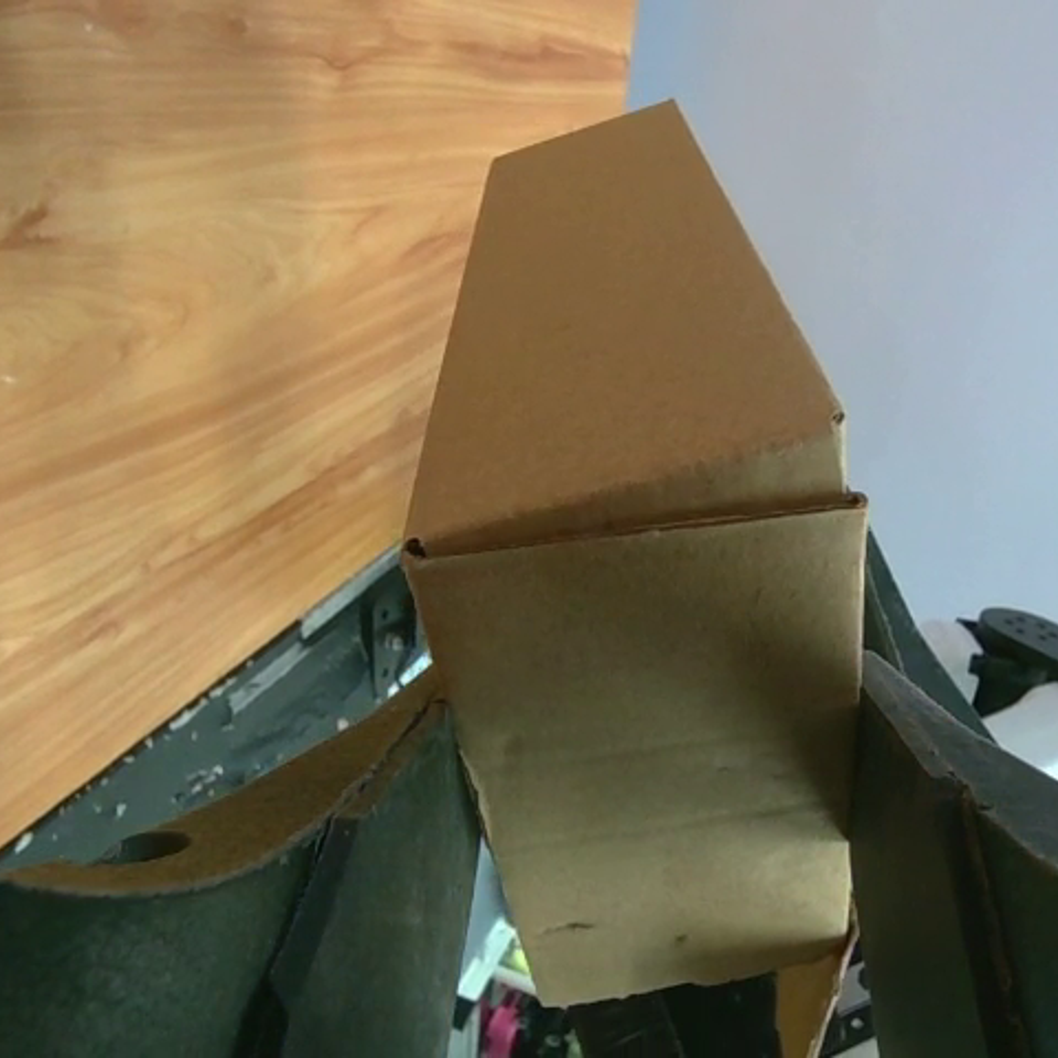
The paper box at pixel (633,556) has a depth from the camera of 10.2 cm.
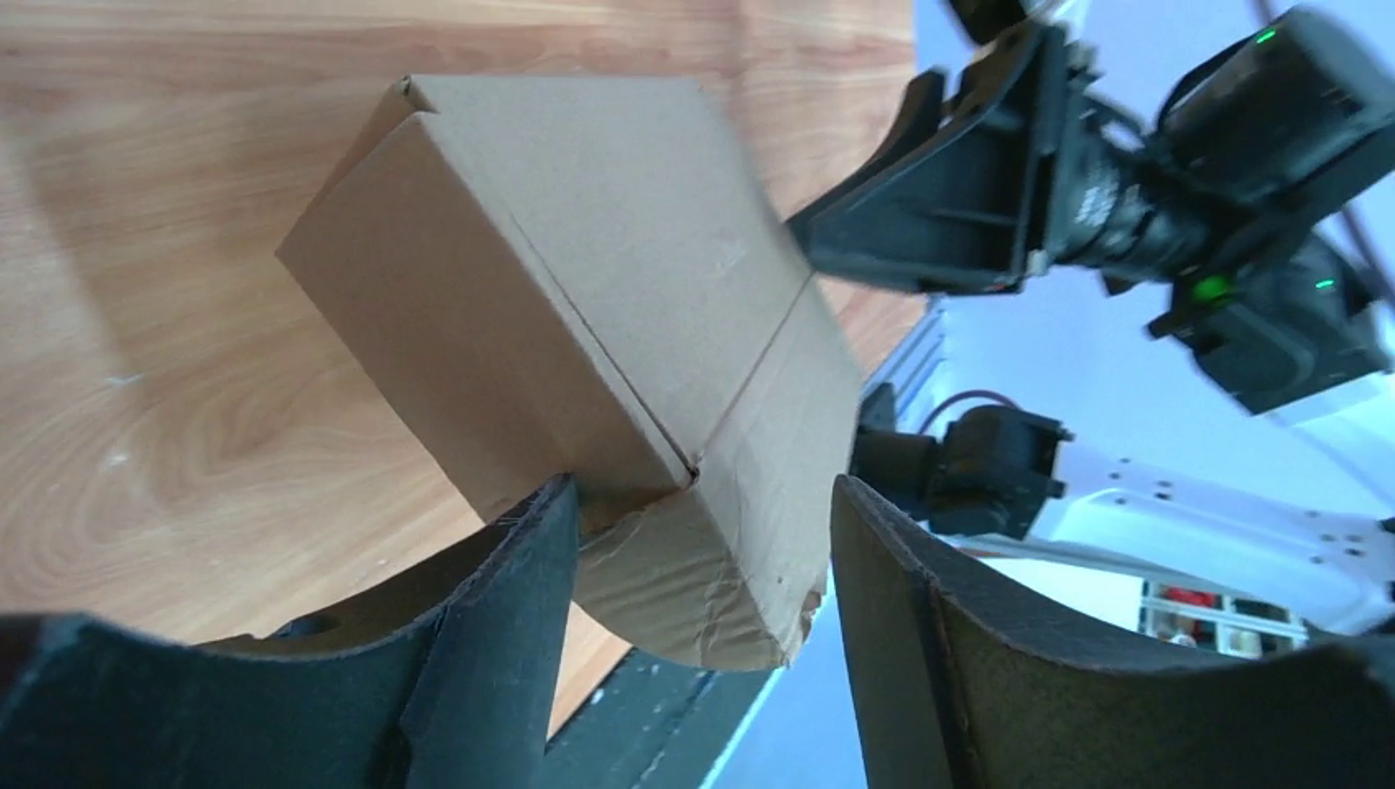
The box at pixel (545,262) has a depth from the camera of 13.2 cm.
